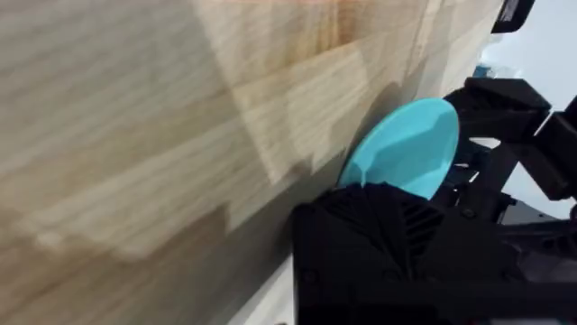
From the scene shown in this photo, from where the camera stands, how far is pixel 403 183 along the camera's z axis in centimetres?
21.6

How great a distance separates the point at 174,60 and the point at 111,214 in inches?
1.34

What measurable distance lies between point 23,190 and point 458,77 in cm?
66.1

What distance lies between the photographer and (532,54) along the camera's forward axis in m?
2.084

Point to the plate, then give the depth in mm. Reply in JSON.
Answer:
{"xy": [403, 148], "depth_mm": 204}

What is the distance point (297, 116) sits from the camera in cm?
12.1

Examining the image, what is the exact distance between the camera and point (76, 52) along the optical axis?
0.166 ft

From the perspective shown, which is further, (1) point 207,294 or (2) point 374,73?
(2) point 374,73

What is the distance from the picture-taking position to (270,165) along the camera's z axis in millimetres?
118

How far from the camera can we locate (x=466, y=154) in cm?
168.0

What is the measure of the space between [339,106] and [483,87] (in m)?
0.170

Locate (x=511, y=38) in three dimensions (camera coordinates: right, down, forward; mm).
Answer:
(1459, -822, 2120)

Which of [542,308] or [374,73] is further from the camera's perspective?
[374,73]

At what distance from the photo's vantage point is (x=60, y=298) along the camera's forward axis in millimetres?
66

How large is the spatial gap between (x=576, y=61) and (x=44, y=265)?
8.828 ft

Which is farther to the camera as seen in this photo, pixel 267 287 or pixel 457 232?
pixel 267 287

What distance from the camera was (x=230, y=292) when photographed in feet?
0.436

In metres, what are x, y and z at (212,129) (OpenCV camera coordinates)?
(-0.019, -0.009, 0.084)
